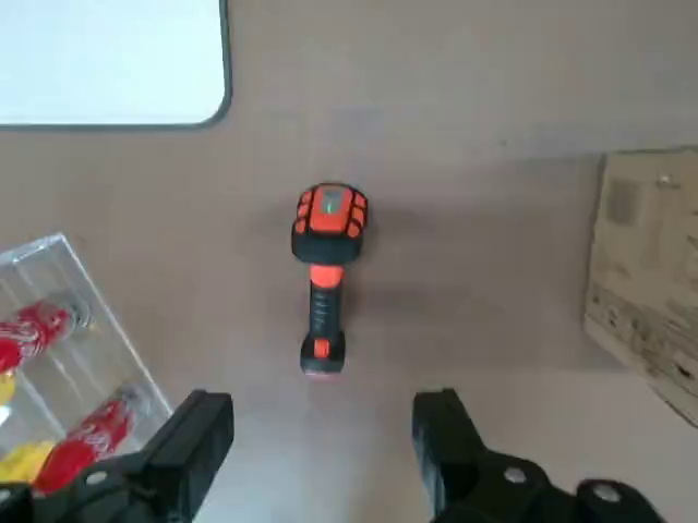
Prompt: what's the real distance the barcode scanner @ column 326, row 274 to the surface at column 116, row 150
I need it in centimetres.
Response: Approximately 28.0 centimetres

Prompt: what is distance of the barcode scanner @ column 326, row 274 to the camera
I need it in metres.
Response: Approximately 0.409 metres

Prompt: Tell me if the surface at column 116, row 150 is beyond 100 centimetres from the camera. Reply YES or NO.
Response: NO

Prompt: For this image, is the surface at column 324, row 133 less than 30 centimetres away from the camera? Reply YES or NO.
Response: NO

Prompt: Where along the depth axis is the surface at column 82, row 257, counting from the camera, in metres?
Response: Approximately 0.501 metres

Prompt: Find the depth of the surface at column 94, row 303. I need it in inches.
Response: Approximately 20.2 inches

